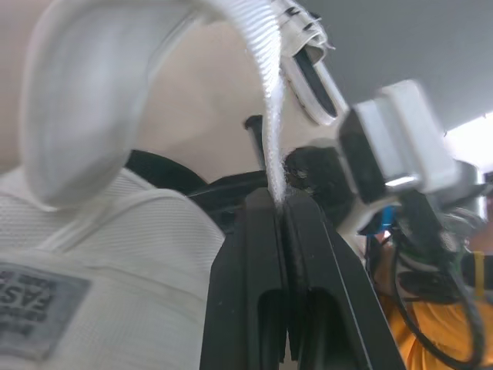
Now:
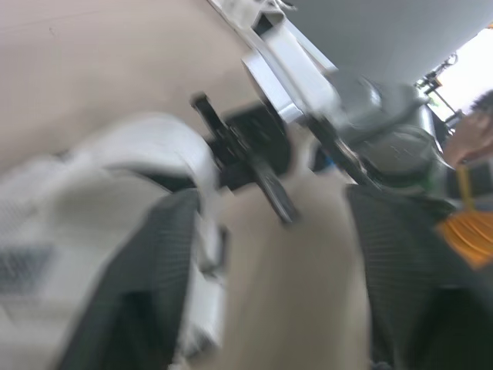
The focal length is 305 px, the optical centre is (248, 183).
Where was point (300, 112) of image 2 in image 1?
[414, 181]
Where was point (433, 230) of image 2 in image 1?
on the gripper
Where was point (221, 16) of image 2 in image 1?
hidden
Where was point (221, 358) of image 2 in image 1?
out of view
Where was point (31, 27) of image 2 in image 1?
out of view
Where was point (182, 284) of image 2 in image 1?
on the gripper
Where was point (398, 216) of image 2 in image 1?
on the gripper
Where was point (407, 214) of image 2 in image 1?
on the gripper
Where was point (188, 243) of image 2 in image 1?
on the gripper
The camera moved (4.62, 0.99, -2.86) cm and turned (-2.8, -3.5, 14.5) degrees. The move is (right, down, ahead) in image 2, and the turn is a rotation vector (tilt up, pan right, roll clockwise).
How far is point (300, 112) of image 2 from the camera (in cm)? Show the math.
In image 1: (414, 181)
Lens distortion: small
Without the rotation = (414, 181) rotated by (2.8, 3.5, -14.5) degrees = (432, 120)
Parallax in x = 432 - 300 = 132 px
Pixels from centre = 432 - 248 = 184 px
Depth = (focal length · move right - pixels from centre · move ahead) / parallax = (305 · 4.62 - 184 · (-2.86)) / 132 = (1409.1 - (-526.24)) / 132 = 1935.34 / 132 = 14.7 cm
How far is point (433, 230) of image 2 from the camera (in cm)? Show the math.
In image 1: it moves with the camera, so can't triangulate
Depth ≈ 7.3 cm
